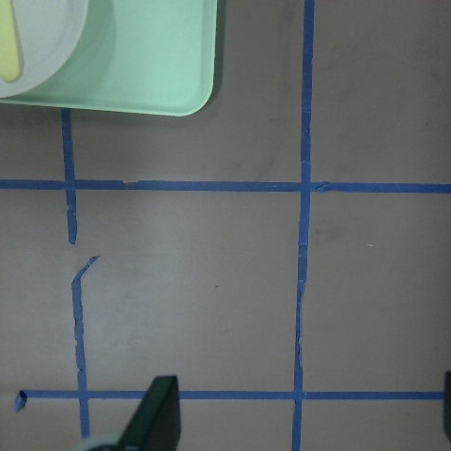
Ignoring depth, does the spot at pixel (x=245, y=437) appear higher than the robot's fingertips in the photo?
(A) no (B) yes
A
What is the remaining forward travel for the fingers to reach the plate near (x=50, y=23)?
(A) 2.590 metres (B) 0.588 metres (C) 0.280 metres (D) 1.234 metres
C
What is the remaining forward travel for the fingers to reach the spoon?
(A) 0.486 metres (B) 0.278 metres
B
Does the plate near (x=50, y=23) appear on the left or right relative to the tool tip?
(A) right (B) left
B
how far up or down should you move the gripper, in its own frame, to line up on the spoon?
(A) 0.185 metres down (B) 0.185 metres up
B
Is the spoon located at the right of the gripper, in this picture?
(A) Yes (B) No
B
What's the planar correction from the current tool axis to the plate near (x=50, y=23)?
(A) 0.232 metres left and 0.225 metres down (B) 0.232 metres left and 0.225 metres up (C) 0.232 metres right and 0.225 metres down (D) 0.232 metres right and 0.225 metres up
B
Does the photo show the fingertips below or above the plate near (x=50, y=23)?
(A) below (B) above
A
